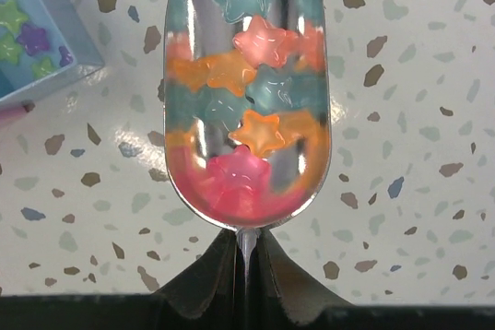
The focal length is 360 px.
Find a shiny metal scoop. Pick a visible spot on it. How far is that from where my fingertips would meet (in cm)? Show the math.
Where the fingertips would meet: pixel (246, 231), depth ≈ 14.9 cm
Shiny metal scoop: pixel (247, 113), depth ≈ 12.3 cm
Ahead = object depth - fingertip depth = 12.3 - 14.9 = -2.6 cm
Right of the fingertips ≈ 0.1 cm
Down from the fingertips ≈ -4.3 cm
Distance = √(ahead² + right² + down²) = √((-2.6)² + 0.1² + (-4.3)²) = 5.0 cm
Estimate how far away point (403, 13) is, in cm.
28.5
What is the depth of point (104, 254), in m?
0.33
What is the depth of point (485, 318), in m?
0.03
